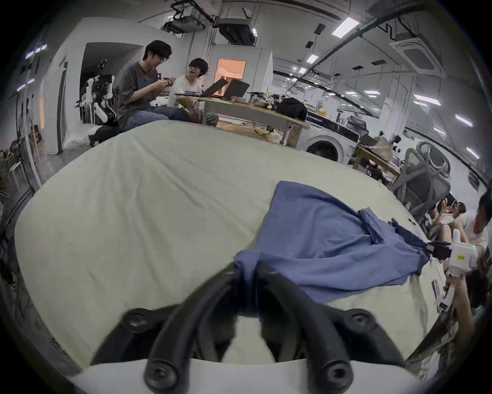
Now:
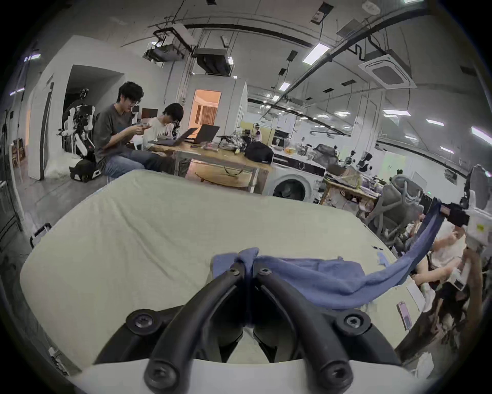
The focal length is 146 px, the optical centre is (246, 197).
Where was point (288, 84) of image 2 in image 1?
[316, 56]
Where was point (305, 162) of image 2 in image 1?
[339, 125]
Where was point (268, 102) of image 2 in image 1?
[294, 75]
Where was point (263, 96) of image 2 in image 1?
[289, 68]
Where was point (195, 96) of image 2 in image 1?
[217, 66]
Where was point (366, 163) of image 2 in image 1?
[394, 145]
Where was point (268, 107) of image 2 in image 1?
[294, 80]
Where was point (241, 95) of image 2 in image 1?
[266, 65]
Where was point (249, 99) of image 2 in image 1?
[275, 71]
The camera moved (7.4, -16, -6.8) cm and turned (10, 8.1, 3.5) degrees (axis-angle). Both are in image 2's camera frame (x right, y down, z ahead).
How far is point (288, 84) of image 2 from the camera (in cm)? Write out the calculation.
Same point in image 1: (316, 56)
Lens distortion: too large to triangulate
Depth ≈ 485.9 cm
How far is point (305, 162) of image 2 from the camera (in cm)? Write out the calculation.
Same point in image 1: (339, 125)
Lens distortion: too large to triangulate
Depth ≈ 130.5 cm
